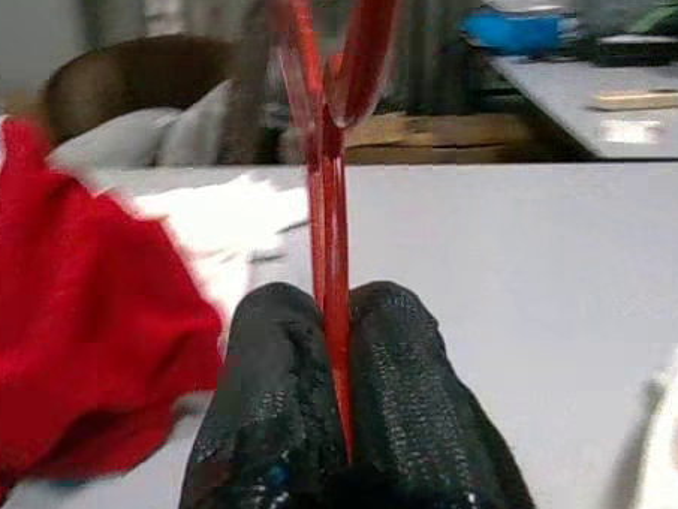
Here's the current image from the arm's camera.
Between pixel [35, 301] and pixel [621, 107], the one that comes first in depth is pixel [35, 301].
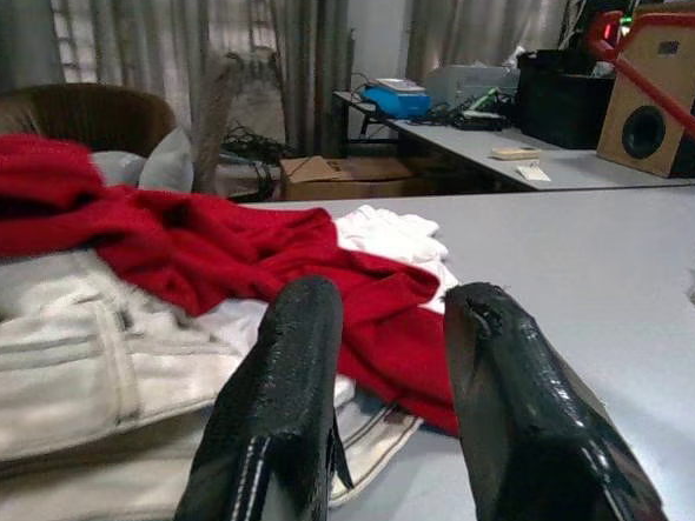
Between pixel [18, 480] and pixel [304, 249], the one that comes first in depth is pixel [18, 480].
